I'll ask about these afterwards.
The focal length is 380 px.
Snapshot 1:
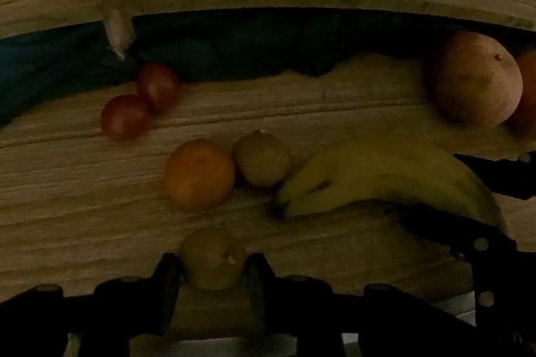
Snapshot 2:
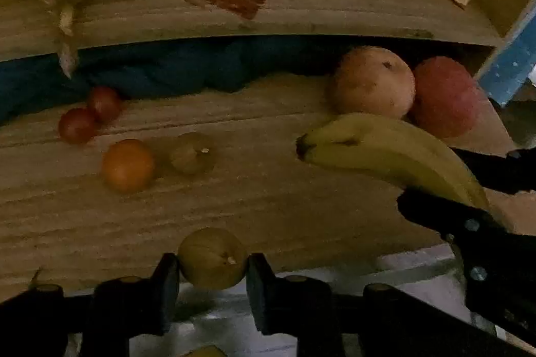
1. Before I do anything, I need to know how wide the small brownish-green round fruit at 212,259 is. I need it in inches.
Approximately 1.1 in.
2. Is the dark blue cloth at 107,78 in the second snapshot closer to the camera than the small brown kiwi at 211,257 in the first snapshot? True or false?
False.
